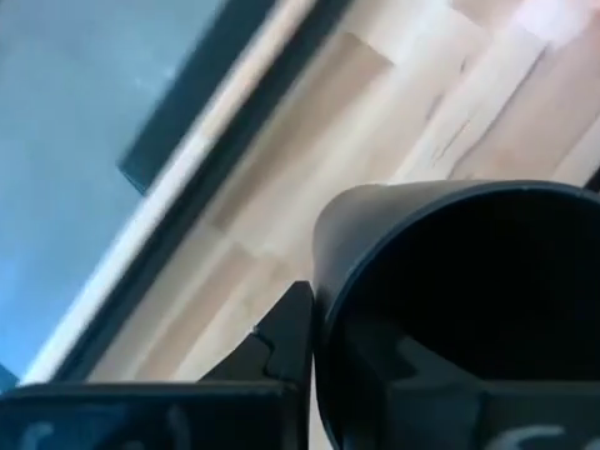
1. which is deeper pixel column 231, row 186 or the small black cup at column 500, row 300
Pixel column 231, row 186.
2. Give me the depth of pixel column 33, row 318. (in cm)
~125.8 cm.
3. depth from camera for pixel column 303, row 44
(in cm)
~31.3 cm.
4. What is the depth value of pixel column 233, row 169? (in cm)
~32.8 cm.
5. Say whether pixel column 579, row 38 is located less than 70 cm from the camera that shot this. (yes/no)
Yes.
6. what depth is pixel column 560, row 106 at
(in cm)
~30.5 cm.
